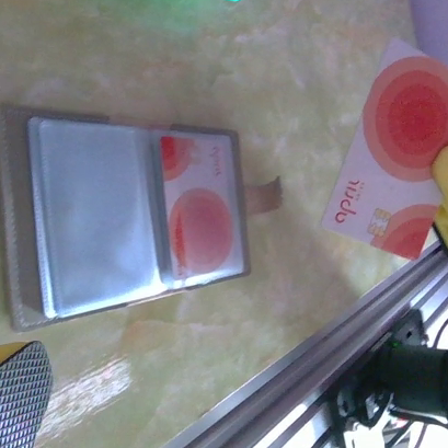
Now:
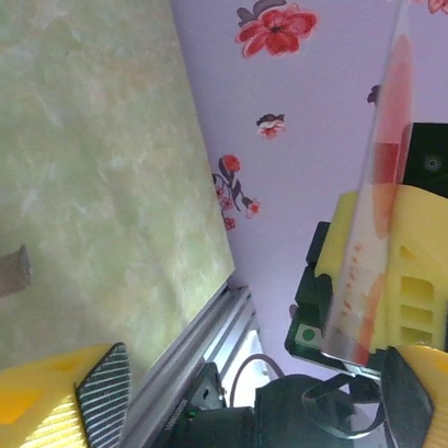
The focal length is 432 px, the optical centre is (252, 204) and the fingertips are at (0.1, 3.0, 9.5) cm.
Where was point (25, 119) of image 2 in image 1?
[279, 83]
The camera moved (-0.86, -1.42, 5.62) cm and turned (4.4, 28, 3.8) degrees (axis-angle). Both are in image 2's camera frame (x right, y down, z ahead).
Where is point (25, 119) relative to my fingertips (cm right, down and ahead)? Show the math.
Match in image 1: (279, 83)
Lens distortion: small, but there's too little parallax to triangulate reliably
Depth: about 28.0 cm
Right of the camera = (x - centre x) * depth / focal length = (25 - 252) * 28.0 / 432 = -14.7 cm
Down from the camera = (y - centre y) * depth / focal length = (119 - 204) * 28.0 / 432 = -5.5 cm
Offset = (right, down, depth) - fingertips = (-14.7, -5.5, 28.0) - (0.1, 3.0, 9.5) = (-14.8, -8.5, 18.5) cm
Would closing now pinch that exact spot? no
